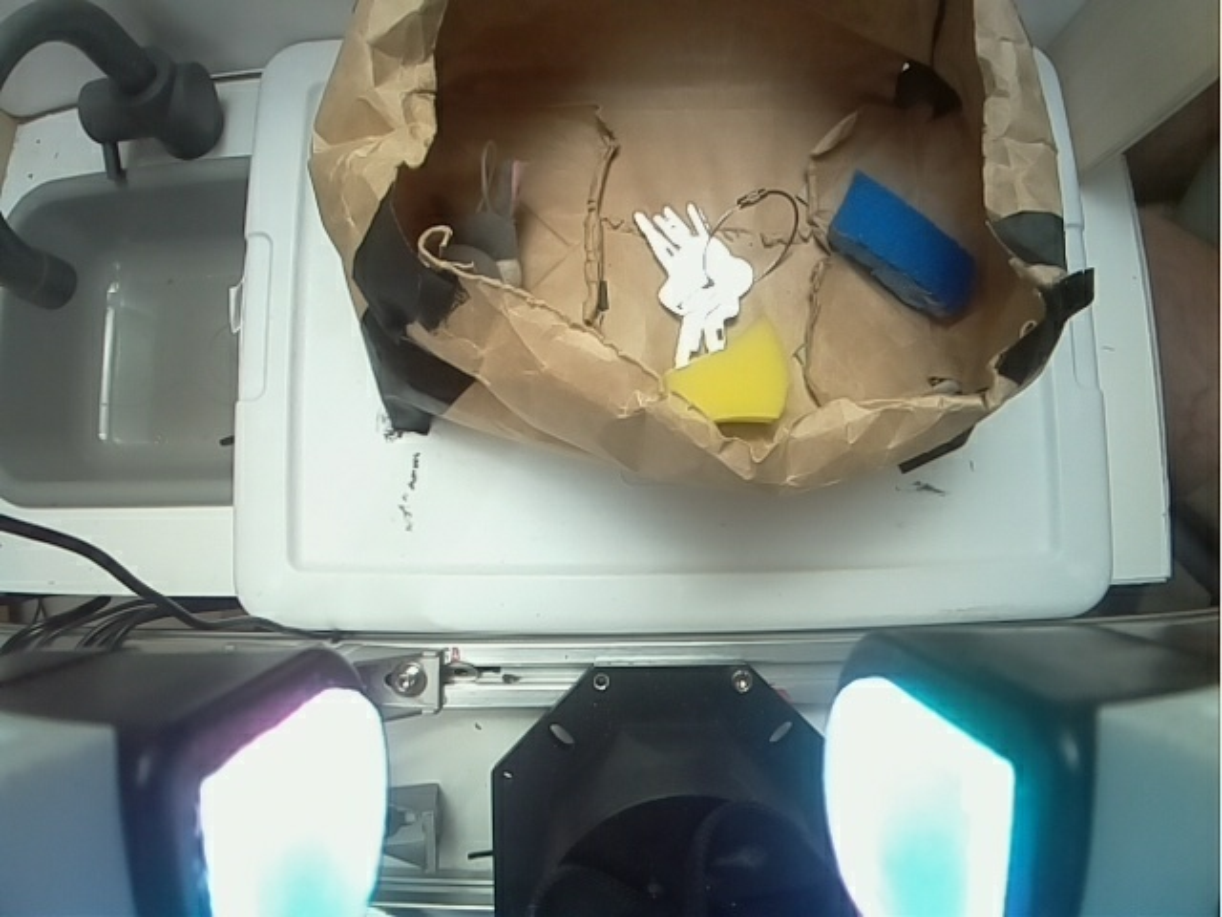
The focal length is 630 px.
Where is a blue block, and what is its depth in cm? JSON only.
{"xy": [909, 256], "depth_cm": 26.7}
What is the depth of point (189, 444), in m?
0.307
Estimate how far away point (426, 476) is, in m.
0.287
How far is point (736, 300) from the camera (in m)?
0.293
